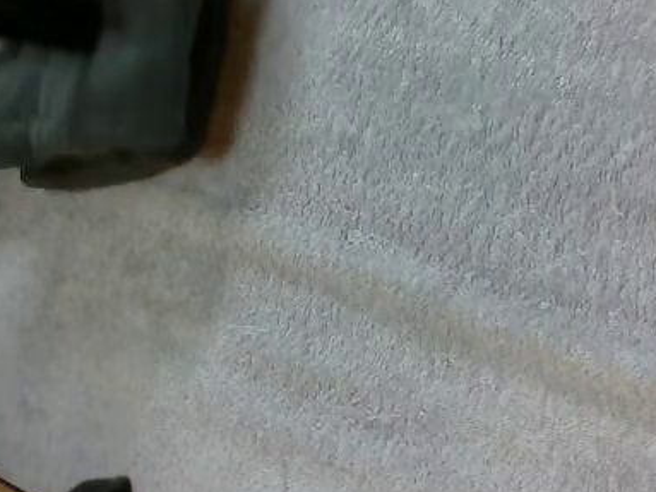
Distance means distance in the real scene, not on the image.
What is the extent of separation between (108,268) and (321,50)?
158 mm

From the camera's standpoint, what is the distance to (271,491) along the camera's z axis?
445 mm

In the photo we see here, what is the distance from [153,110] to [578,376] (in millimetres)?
240

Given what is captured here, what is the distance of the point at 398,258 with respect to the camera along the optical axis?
436 mm

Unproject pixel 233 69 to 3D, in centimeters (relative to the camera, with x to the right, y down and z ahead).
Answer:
(-4.6, -8.7, 52.3)

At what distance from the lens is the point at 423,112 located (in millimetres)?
447

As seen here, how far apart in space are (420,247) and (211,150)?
13.8 cm

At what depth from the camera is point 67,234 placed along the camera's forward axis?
56.8cm

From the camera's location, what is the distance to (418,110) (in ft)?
1.474

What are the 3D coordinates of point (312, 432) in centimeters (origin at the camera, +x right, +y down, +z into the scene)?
(-0.7, 7.9, 43.9)

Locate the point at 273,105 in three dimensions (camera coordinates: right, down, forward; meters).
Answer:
(-0.026, -0.066, 0.501)

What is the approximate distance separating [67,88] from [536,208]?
23.7 cm

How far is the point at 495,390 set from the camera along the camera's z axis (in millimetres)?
394

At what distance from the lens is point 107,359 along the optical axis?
0.526m

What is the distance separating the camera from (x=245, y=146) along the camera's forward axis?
0.505m

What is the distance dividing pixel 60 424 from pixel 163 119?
165 mm

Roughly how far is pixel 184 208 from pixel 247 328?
0.258 ft

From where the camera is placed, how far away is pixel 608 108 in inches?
15.58
